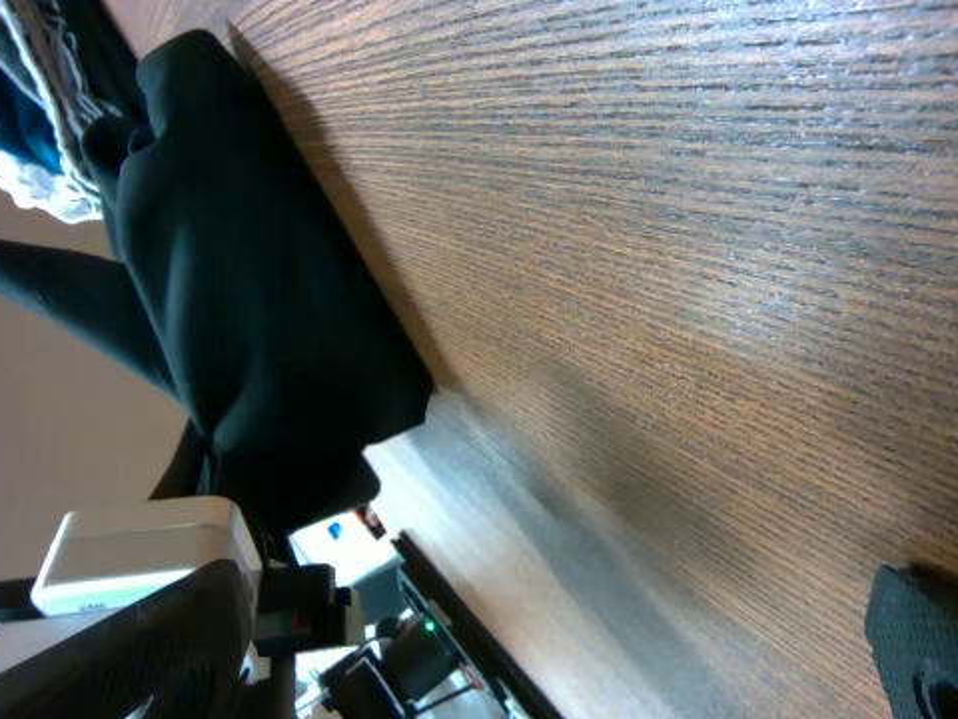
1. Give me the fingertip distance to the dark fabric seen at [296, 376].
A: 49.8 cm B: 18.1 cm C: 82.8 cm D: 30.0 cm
B
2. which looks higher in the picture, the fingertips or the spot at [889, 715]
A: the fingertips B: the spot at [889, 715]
A
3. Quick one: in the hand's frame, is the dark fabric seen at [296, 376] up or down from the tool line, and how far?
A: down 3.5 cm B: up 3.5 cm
A
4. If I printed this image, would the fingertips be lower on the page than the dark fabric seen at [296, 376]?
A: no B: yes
B
